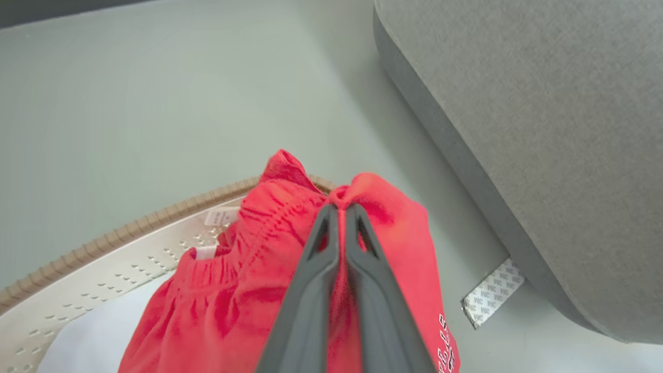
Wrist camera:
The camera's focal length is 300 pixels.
The range from the camera to the spot at pixel [36, 227] is thirty-one centimetres.
The range from the camera to the spot at pixel [147, 52] is forty-two centimetres.
The range from the camera to the spot at pixel [505, 325] is forty centimetres.
The range from the camera to the spot at pixel [63, 24] is forty centimetres.
